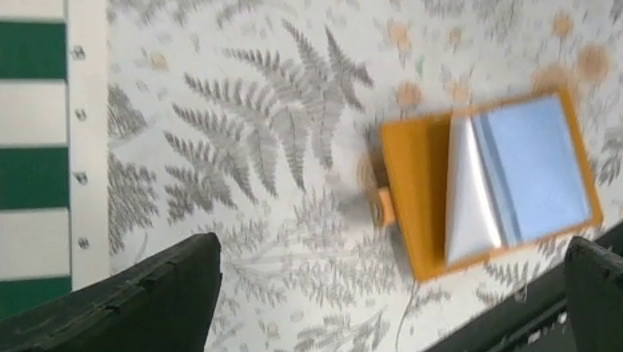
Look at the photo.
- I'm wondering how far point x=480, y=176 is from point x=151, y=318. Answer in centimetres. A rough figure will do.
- ~30 centimetres
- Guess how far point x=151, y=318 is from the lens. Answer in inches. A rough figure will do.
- Around 4 inches.
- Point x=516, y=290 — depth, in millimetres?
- 383 millimetres or so.
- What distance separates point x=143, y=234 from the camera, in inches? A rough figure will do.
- 14 inches, roughly.
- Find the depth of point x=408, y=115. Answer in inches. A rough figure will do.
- Point x=408, y=115 sits about 15 inches away.
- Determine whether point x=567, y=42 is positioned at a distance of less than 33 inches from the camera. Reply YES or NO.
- YES
